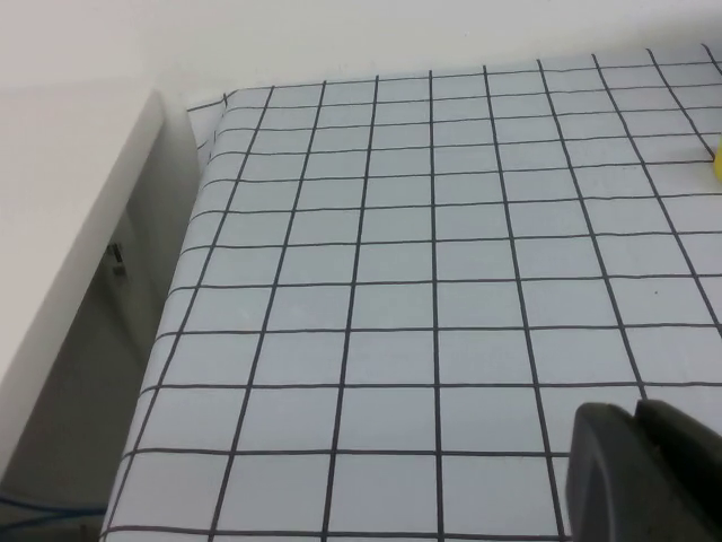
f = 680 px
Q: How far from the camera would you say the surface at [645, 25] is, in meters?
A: 0.625 m.
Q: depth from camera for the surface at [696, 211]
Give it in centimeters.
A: 43.3 cm.
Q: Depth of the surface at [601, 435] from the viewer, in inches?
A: 3.9 in.
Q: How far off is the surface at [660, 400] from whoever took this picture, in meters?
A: 0.337 m.
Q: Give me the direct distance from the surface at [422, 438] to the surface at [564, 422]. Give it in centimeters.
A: 6.7 cm.
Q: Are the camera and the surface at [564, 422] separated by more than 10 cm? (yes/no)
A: Yes.
